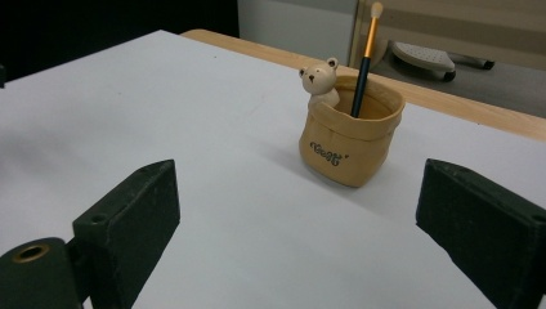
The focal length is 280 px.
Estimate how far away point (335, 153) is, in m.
0.24
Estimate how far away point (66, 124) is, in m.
0.35
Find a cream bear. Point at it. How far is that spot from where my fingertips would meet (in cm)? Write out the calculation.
Where the fingertips would meet: at (294, 170), depth ≈ 11.2 cm
Cream bear: at (317, 75), depth ≈ 21.5 cm
Forward = object depth - fingertip depth = 21.5 - 11.2 = 10.3 cm
Right of the fingertips ≈ 2.6 cm
Down from the fingertips ≈ -6.7 cm
Distance = √(forward² + right² + down²) = √(10.3² + 2.6² + (-6.7)²) = 12.6 cm
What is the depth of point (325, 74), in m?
0.21
